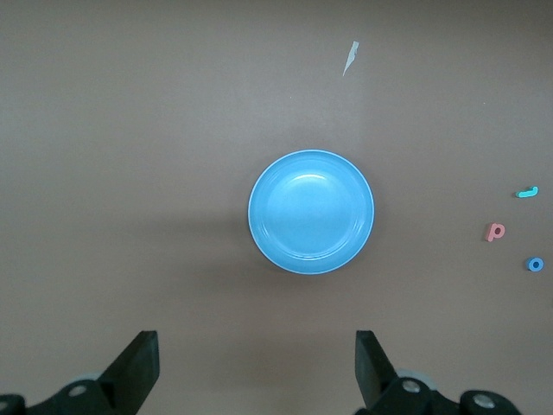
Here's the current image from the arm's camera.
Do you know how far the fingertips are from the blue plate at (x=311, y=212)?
It measures 0.386 m.
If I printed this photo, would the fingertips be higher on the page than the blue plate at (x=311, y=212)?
No.
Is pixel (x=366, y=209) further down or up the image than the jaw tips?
In the image, pixel (x=366, y=209) appears further up.
